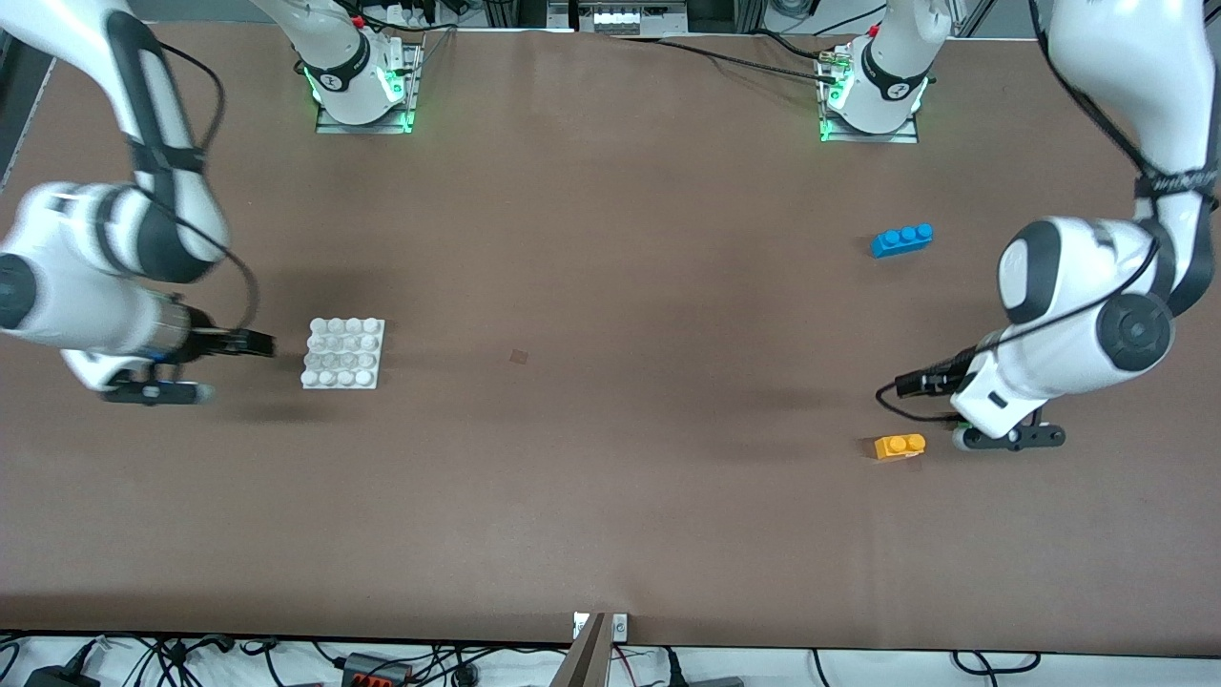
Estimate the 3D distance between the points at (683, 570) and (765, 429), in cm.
27.1
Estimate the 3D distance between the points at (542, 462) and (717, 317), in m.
0.407
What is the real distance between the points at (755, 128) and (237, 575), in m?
1.232
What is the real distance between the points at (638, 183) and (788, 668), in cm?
88.2
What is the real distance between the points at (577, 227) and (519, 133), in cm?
24.9
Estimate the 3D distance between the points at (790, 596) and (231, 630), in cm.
87.3
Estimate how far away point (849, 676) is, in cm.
94.8
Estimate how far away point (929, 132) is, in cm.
126.0
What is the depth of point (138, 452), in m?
1.052
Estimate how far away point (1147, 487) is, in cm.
102.8
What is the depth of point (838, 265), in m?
1.165
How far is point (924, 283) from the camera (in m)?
1.150
